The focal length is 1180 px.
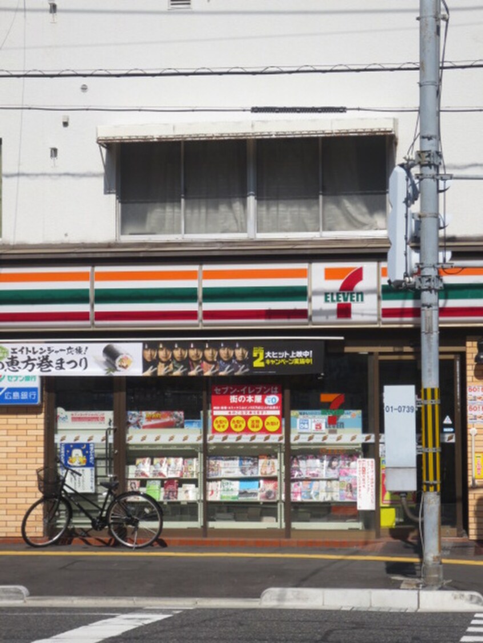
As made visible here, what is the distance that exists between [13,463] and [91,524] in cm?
138

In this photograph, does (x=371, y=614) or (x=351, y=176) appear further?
(x=351, y=176)

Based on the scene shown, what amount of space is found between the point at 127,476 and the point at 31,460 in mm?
1362

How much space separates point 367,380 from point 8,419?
199 inches

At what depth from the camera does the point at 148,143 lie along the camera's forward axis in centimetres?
1672

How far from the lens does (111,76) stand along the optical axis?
16703 millimetres

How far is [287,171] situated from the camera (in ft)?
54.6

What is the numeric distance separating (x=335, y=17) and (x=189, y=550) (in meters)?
7.65

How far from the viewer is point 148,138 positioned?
52.9 feet

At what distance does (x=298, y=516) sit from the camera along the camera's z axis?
1638 cm

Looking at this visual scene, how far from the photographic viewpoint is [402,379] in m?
16.4

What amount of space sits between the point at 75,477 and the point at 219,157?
4986 mm

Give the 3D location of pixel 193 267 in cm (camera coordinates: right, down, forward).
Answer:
(-66, -74, 1619)

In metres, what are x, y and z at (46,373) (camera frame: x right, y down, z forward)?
(-2.72, 0.73, 16.41)

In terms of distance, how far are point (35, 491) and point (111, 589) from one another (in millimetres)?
3933

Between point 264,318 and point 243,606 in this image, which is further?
point 264,318

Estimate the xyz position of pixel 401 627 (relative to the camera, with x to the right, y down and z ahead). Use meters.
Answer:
(1.46, 2.81, 10.77)

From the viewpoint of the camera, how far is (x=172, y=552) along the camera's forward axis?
611 inches

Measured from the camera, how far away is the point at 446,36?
16.2 meters

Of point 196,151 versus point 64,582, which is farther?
point 196,151

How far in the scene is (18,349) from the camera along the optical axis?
16484mm
